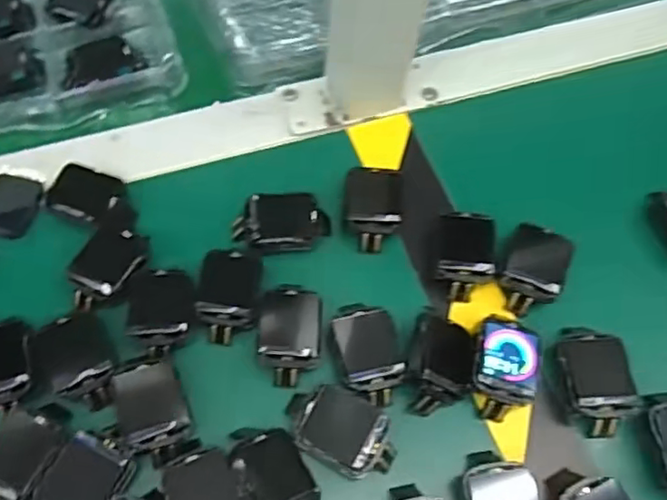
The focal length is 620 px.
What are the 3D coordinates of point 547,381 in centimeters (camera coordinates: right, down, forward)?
(10.7, 6.6, 32.0)

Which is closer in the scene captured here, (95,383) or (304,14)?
(95,383)

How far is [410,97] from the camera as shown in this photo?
0.399 metres

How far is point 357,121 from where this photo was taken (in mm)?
385

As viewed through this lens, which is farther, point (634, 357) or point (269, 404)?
point (634, 357)

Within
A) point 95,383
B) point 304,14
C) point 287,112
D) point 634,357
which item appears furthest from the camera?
point 634,357

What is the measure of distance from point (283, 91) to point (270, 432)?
0.216m

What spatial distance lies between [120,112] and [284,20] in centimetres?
12.8

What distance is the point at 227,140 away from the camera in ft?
1.233

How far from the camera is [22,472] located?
0.259 meters

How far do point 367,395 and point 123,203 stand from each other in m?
0.168

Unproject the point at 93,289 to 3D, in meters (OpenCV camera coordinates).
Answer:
(-0.121, 0.020, 0.301)

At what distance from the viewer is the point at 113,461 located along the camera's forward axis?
0.266 metres

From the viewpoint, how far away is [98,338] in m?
0.301

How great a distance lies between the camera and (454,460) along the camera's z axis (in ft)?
0.992

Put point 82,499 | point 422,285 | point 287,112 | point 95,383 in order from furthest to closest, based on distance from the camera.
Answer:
point 287,112 → point 422,285 → point 95,383 → point 82,499

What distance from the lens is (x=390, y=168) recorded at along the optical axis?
1.226 feet

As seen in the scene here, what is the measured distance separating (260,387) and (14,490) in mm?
121

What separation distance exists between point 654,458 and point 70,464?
26.9 cm

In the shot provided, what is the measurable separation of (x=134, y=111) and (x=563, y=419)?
0.998ft

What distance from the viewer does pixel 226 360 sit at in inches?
12.14

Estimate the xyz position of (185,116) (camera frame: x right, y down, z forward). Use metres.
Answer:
(-0.094, -0.085, 0.389)

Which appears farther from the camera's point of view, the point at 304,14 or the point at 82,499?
the point at 304,14
